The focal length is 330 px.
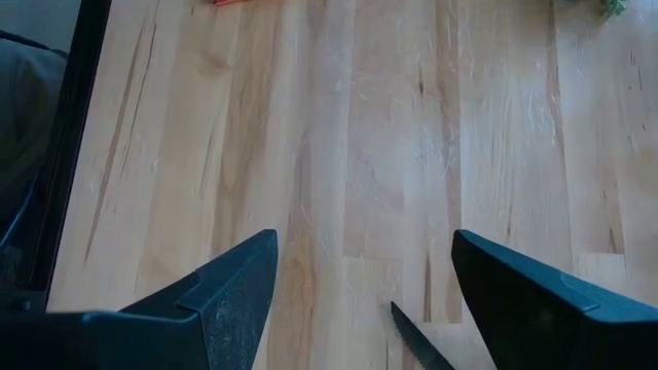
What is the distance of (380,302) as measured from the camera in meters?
0.229

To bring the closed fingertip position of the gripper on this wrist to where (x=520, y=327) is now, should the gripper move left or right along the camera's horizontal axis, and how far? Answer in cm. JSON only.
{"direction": "right", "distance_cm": 3.0}

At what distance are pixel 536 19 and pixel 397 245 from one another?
0.758ft

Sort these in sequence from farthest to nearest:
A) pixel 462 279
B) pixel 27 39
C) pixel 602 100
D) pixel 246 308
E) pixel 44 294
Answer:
pixel 602 100 > pixel 27 39 > pixel 44 294 > pixel 462 279 > pixel 246 308

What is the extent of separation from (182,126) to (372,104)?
0.462ft

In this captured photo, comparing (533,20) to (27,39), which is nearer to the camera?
(27,39)

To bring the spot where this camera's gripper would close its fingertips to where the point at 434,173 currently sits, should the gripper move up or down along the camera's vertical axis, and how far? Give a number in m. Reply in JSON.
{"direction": "up", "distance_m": 0.028}

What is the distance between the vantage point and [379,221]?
9.40 inches

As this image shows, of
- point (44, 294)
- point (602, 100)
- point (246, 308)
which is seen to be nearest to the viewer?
point (246, 308)

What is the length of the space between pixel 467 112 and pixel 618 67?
14.7 cm

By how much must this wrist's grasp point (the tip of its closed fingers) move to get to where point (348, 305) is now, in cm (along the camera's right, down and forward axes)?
(-0.2, 6.3, 11.7)

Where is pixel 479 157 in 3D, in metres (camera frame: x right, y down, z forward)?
(0.111, -0.021, 0.255)

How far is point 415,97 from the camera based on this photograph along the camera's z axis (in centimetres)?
26.0

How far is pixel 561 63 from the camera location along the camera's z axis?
27.8 cm

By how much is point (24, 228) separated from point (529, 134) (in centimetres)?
36.7

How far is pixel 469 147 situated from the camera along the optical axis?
10.08 inches

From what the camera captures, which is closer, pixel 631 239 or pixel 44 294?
pixel 44 294

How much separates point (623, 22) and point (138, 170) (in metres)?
0.418

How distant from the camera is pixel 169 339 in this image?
0.161 feet

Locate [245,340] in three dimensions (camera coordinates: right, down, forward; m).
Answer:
(-0.021, 0.037, 0.078)

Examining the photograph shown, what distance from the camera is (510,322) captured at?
0.250 feet

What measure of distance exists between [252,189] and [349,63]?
0.403 ft

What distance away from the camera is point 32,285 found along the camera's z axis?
20.8 centimetres

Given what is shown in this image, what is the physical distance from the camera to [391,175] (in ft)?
0.807

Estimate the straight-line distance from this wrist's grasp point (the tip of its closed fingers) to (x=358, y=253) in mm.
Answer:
127

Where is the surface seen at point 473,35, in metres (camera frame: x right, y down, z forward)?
(0.115, -0.125, 0.275)
